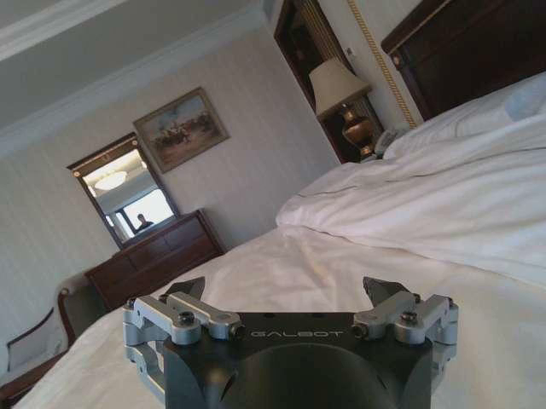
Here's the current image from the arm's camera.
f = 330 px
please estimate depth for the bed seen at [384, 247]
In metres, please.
Depth: 0.630 m.
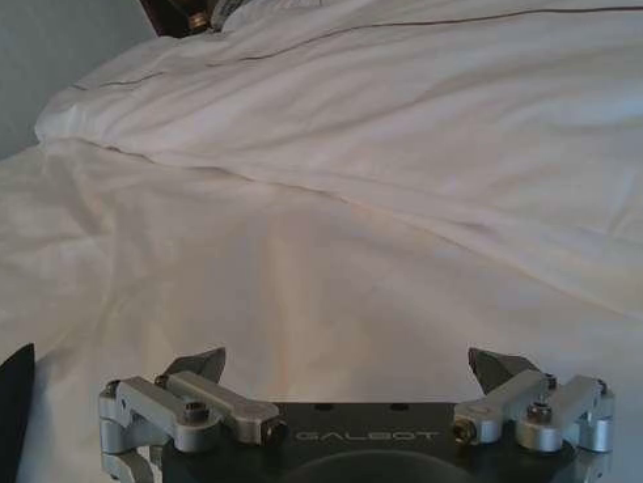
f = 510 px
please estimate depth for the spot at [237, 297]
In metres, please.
Depth: 0.348 m.
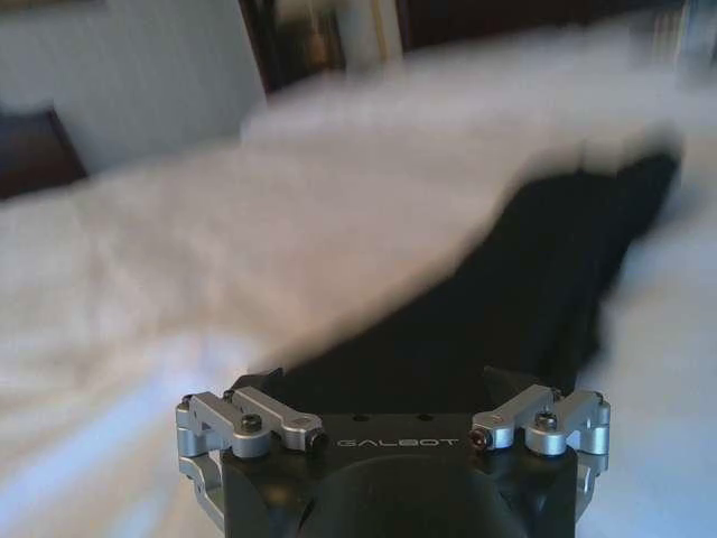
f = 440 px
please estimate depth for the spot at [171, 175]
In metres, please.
Depth: 1.211 m.
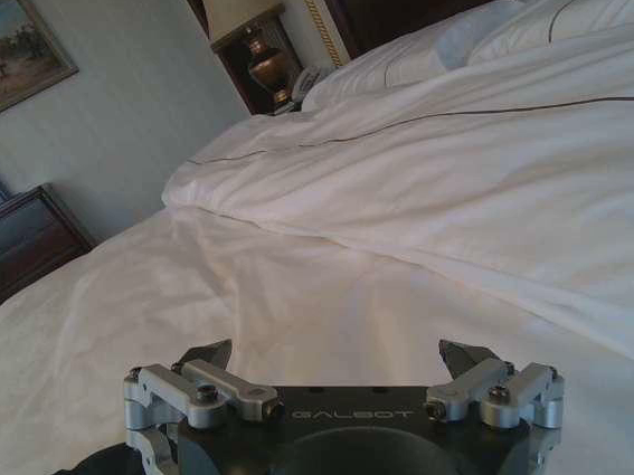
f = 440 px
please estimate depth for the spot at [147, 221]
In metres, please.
Depth: 1.415 m.
